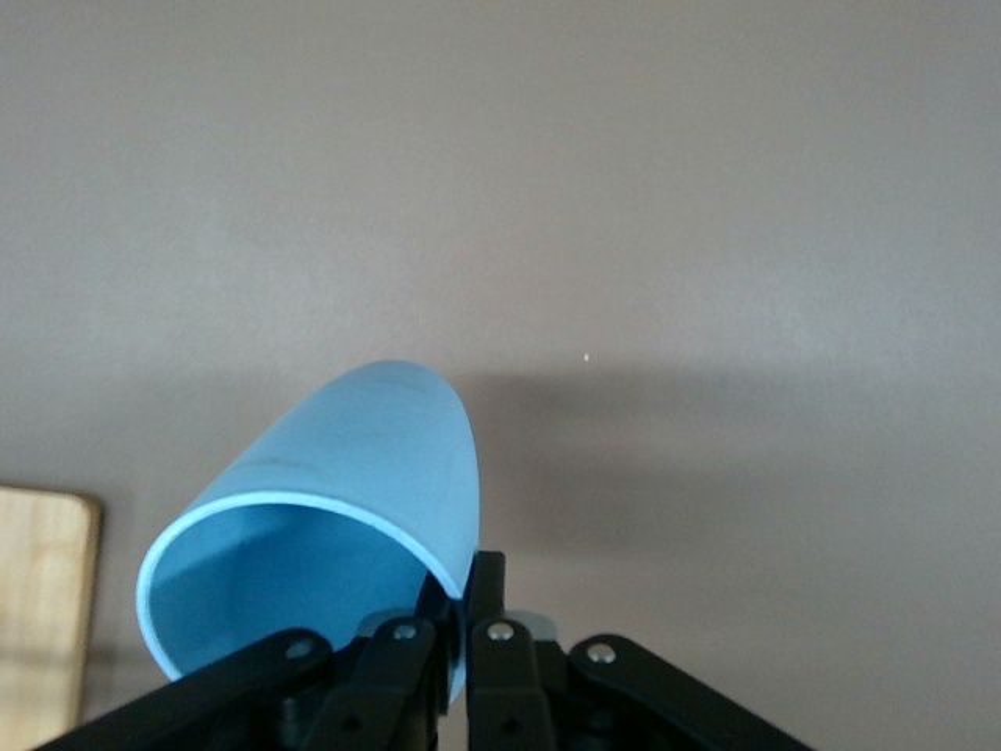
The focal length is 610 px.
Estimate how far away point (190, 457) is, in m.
0.35
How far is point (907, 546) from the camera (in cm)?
39.4
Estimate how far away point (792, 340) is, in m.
0.38
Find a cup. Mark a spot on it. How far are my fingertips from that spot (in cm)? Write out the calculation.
Where the fingertips would meet: pixel (467, 611), depth ≈ 16.4 cm
Cup: pixel (321, 532), depth ≈ 20.0 cm
Forward = object depth - fingertip depth = 20.0 - 16.4 = 3.6 cm
Right of the fingertips ≈ -5.0 cm
Down from the fingertips ≈ -1.3 cm
Distance = sqrt(forward^2 + right^2 + down^2) = sqrt(3.6^2 + (-5.0)^2 + (-1.3)^2) = 6.3 cm
